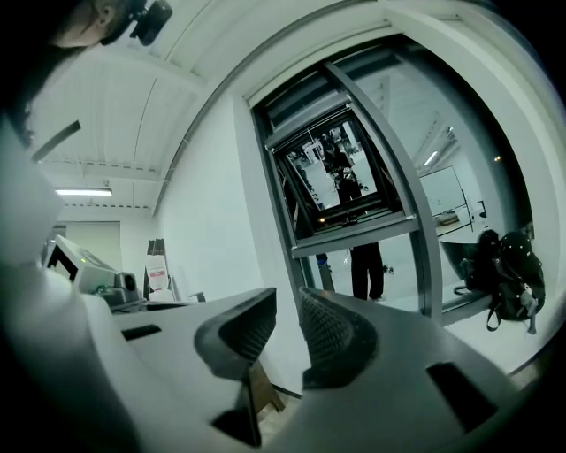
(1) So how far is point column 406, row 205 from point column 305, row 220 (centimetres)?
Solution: ~72.1 cm
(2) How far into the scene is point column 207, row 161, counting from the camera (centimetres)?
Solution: ~99.2 cm
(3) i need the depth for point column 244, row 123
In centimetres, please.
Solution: ~91.6 cm
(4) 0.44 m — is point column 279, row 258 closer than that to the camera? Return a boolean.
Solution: false
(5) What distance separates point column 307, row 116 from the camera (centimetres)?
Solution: ~77.1 cm
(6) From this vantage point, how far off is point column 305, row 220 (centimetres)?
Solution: ~109.8 cm
